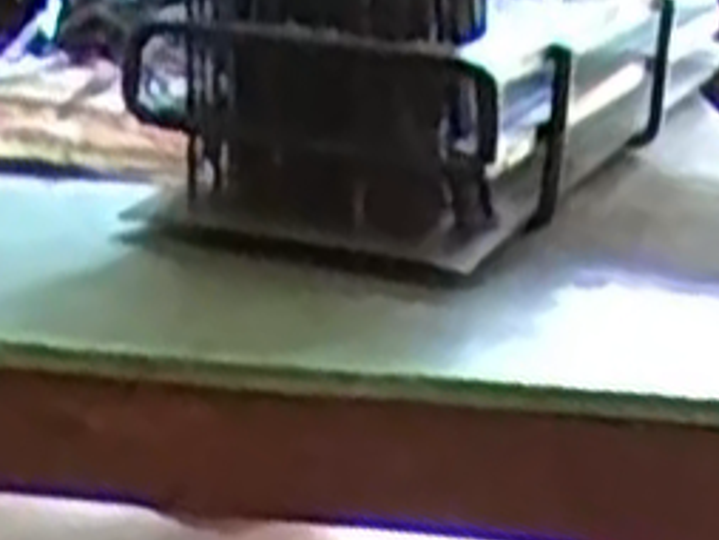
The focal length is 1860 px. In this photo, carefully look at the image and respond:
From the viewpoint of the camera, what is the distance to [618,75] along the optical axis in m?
1.020

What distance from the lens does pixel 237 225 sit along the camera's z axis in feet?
2.422

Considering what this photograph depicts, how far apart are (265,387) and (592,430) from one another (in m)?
0.109

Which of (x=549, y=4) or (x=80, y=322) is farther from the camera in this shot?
(x=549, y=4)

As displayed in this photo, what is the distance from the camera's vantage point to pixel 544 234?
31.79 inches

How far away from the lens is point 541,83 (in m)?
0.771

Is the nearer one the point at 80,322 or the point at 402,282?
the point at 80,322

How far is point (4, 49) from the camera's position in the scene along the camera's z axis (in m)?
1.064

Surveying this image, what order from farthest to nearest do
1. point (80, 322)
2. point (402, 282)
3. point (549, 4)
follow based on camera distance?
point (549, 4)
point (402, 282)
point (80, 322)

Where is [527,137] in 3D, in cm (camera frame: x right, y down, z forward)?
(6.9, -5.4, 76.5)

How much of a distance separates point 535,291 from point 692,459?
12.6 centimetres

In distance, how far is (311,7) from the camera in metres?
0.735

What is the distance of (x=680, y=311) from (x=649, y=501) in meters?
0.109

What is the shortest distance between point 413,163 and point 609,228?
171 mm

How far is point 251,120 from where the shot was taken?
76.1 cm

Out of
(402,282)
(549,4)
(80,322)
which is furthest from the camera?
(549,4)

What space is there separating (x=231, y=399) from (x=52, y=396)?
0.195ft

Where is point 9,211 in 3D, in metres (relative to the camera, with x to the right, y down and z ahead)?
(-0.143, -0.024, 0.767)

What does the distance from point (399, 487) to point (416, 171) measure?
166mm

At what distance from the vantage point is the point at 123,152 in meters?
0.859

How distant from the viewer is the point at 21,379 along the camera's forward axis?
2.007 ft

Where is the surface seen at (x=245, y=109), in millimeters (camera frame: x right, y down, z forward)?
(-46, -65, 761)
